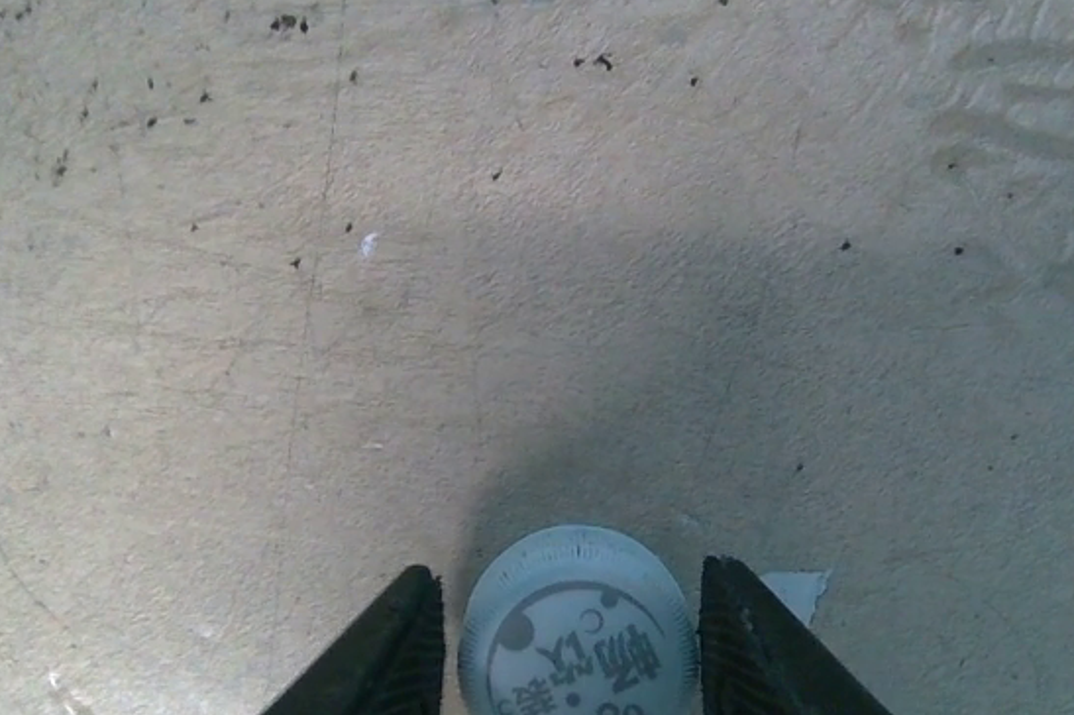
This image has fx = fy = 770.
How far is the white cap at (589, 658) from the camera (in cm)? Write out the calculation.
Physical size ~ 2.9 cm
Endpoints: (462, 635), (695, 678)
Size in the image = sqrt((695 - 462)**2 + (678 - 635)**2) = 237 px
Depth = focal length * physical size / size in the image = 770 * 2.9 / 237 = 9.4 cm
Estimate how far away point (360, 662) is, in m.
0.07
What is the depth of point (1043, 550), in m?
0.10
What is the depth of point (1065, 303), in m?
0.11
